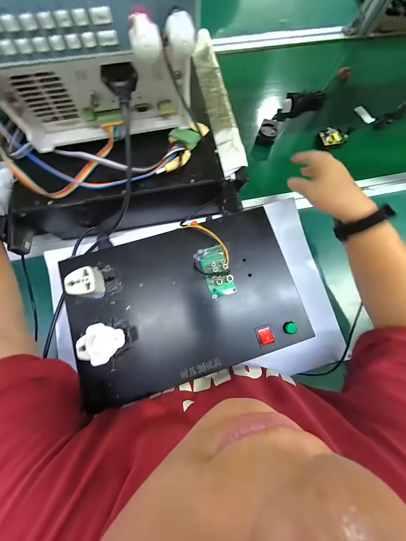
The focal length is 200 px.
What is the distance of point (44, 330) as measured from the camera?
0.319 meters

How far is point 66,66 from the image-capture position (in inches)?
8.24

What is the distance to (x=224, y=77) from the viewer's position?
64.1cm

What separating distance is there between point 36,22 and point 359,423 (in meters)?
0.431

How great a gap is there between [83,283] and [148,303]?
0.988 feet

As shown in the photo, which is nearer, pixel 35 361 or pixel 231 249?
pixel 35 361

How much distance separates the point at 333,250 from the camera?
39.3 centimetres

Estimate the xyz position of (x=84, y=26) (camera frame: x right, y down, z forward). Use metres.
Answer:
(-0.096, -0.198, 0.159)

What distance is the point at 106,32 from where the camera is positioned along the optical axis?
0.543ft

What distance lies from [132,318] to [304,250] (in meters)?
0.459

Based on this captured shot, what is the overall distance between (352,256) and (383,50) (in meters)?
0.799

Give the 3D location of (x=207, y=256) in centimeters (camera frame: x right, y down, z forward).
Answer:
(0.7, -2.2, 31.2)

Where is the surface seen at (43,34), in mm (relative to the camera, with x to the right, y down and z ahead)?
(-128, -190, 158)

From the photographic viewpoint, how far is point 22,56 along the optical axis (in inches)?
6.61

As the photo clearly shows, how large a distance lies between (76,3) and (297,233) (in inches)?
15.38

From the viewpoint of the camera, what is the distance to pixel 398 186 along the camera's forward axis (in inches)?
17.42

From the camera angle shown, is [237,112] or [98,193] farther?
[237,112]

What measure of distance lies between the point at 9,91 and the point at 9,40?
8.3cm

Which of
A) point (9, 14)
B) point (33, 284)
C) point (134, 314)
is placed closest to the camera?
point (9, 14)

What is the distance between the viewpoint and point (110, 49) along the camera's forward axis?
176 mm

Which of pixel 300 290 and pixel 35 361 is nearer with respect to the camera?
pixel 35 361

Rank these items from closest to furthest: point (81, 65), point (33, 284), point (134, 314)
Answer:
point (81, 65) < point (33, 284) < point (134, 314)

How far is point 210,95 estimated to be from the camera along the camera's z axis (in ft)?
1.310
